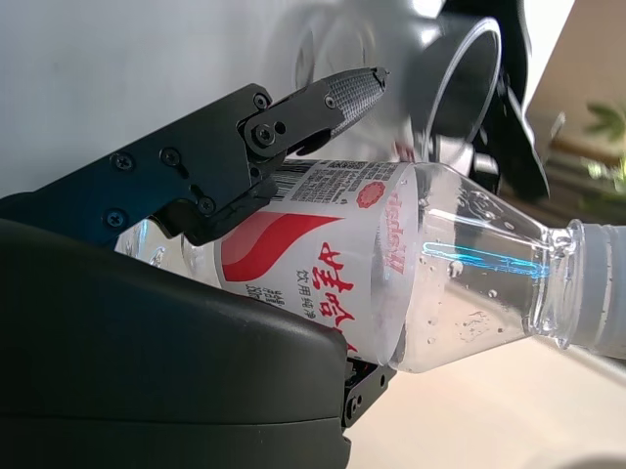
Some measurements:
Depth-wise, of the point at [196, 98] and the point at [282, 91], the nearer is the point at [196, 98].
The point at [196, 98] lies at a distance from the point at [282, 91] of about five centimetres.
